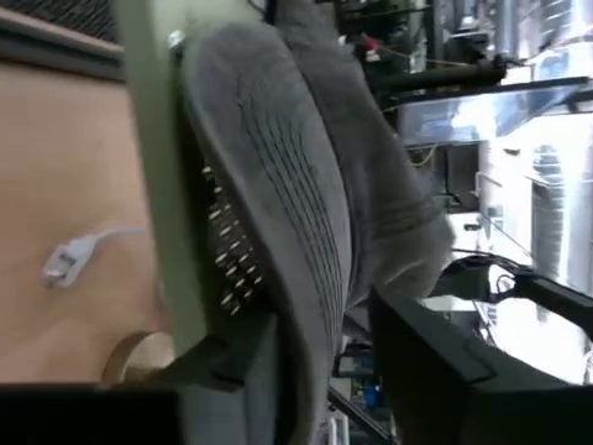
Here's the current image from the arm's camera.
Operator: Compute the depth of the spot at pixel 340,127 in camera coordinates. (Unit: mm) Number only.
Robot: 139
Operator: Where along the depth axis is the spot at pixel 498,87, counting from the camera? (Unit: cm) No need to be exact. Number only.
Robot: 99
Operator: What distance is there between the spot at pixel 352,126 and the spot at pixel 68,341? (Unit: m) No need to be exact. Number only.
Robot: 0.24
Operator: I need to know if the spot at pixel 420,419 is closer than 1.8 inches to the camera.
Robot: no
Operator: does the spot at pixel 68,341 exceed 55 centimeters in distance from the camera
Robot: no
